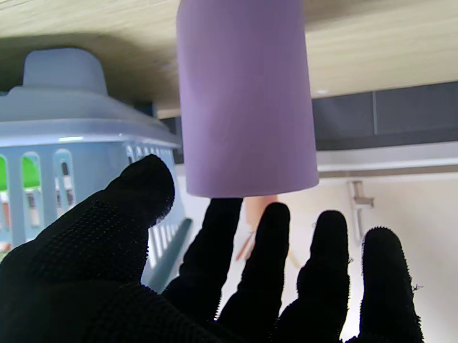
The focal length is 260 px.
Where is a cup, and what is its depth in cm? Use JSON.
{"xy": [245, 95], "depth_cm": 10.8}
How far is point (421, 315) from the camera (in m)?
0.41
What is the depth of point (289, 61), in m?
0.11
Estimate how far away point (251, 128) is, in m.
0.11
